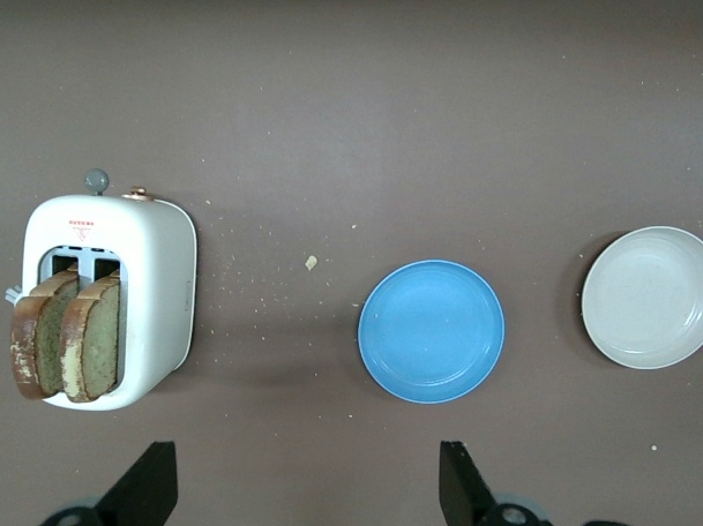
(1) Is the gripper positioned right of where the toaster is? (Y/N)
Solution: Y
(2) Hey, are your fingertips off to the right of the bread slice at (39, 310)? (Y/N)
Solution: Y
